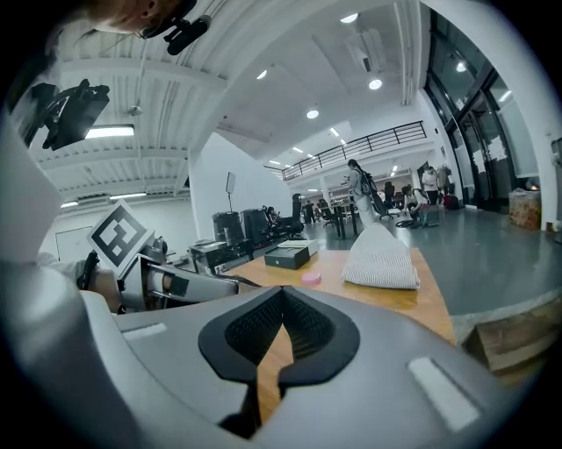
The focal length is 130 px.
Tell me the distance from the viewpoint to the spot at pixel (297, 110). Give it in cm.
About 506 cm from the camera.
Who's closer to the camera, the spot at pixel (292, 103) or the spot at pixel (219, 184)?
The spot at pixel (219, 184), I think.
Note to self: check how much farther the spot at pixel (287, 126) is from the camera than the spot at pixel (252, 255). Give it in cm.
About 480 cm.
Compared with the spot at pixel (202, 238), is the spot at pixel (266, 188) farther from the camera?
Yes.
